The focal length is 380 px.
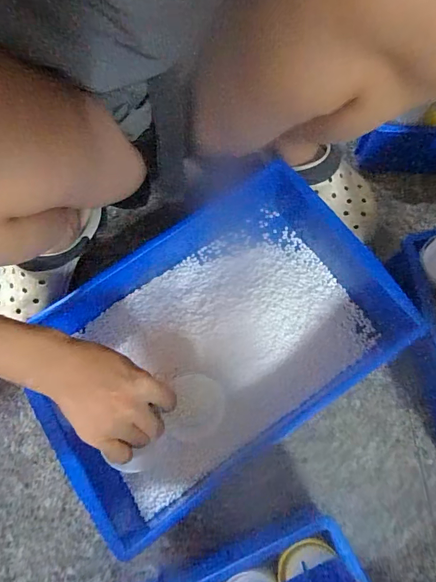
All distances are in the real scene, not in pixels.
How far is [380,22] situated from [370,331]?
1.334 feet

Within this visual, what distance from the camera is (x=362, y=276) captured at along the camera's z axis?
0.485 metres

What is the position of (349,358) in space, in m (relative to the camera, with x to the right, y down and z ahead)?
(0.174, 0.089, 0.510)

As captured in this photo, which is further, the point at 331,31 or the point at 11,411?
the point at 11,411

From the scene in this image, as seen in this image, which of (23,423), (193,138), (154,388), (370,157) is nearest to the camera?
(154,388)

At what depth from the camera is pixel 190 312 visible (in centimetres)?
51.4

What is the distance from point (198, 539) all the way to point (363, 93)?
19.32 inches

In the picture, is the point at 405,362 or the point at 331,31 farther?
the point at 405,362

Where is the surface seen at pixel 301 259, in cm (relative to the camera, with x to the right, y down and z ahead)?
(12.0, -4.5, 55.0)

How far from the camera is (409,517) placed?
0.480 m

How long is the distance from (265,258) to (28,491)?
1.454 ft

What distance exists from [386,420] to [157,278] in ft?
1.178

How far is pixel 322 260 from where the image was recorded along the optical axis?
1.781 ft

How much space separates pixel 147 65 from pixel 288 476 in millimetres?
475

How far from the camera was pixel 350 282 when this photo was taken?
51.3 centimetres

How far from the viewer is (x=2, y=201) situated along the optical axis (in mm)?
210

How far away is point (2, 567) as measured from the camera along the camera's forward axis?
48.9 cm

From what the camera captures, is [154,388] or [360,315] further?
[360,315]

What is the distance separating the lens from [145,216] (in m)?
0.594

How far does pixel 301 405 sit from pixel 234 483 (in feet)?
0.410

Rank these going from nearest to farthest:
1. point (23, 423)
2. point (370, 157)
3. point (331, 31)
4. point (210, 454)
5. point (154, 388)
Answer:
1. point (331, 31)
2. point (154, 388)
3. point (210, 454)
4. point (23, 423)
5. point (370, 157)

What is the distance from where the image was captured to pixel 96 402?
337 millimetres

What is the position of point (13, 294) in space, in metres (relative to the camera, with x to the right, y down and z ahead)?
(-0.276, 0.005, 0.517)
